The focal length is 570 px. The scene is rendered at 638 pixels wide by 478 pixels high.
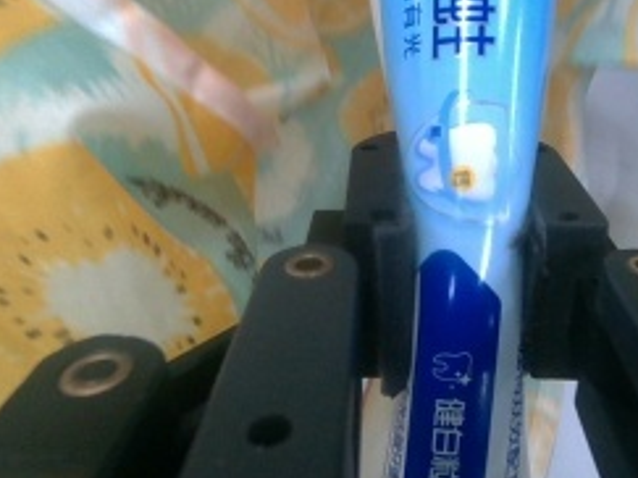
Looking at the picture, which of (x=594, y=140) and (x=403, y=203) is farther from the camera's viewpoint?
(x=594, y=140)

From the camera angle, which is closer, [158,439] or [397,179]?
[158,439]

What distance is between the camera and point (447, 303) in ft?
0.287

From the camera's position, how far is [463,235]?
88 mm

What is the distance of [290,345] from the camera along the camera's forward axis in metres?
0.066

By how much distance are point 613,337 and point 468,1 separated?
53mm

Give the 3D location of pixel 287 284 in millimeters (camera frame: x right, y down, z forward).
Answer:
(-4, 6, 78)

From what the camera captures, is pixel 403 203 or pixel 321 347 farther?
pixel 403 203

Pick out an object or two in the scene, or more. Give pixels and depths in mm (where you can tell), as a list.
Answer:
- tube (471, 143): 86 mm
- bag fabric (51, 185)

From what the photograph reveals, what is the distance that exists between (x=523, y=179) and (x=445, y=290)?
2.2cm

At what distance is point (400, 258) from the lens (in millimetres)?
86

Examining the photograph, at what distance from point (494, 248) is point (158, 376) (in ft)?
0.169

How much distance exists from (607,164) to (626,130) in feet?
0.057

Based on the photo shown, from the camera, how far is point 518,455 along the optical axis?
0.299 feet

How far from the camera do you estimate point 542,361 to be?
88 millimetres

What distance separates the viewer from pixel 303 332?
0.069 m

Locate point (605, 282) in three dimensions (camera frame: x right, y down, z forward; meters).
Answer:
(0.040, 0.006, 0.074)

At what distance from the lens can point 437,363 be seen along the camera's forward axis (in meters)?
0.088
